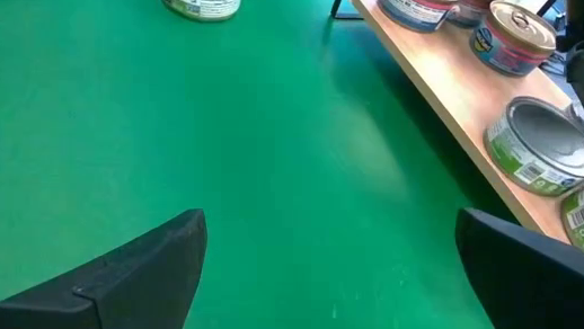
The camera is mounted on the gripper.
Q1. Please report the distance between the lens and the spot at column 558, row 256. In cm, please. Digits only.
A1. 7.1

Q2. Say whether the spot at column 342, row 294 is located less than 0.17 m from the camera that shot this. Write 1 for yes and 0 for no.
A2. 0

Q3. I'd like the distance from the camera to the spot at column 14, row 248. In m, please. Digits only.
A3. 0.208

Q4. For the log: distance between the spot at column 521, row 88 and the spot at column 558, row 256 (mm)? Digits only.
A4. 391

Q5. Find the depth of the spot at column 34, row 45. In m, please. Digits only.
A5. 0.300

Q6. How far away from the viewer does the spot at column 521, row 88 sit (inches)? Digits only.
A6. 15.5

